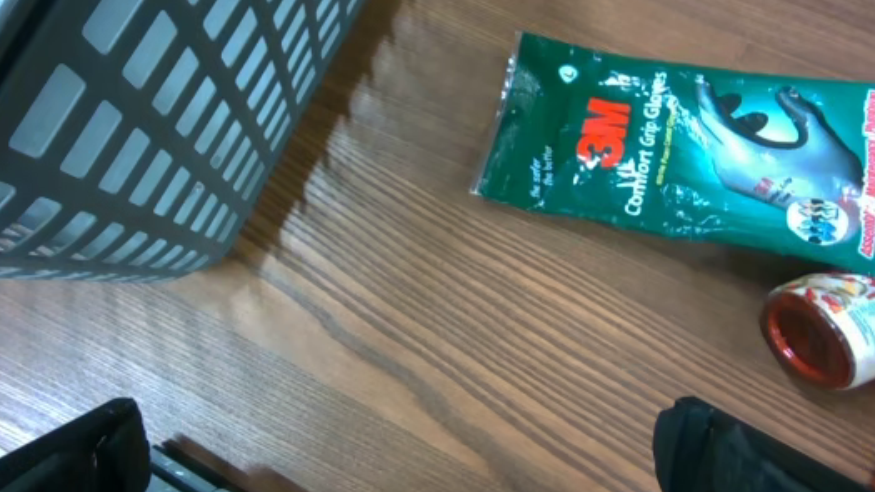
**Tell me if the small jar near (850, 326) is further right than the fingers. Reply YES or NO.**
YES

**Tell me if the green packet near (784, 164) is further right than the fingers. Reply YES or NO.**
YES

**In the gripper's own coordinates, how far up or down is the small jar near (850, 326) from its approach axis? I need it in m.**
0.102 m down

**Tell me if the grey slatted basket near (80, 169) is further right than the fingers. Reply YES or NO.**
NO

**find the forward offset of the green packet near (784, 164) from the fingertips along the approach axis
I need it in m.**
Roughly 0.257 m

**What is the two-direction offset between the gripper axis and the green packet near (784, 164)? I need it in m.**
0.239 m right; 0.036 m down

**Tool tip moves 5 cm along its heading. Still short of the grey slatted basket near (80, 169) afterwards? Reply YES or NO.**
YES

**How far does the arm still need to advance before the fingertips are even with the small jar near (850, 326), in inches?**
Roughly 6.9 in

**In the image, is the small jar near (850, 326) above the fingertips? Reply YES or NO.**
YES

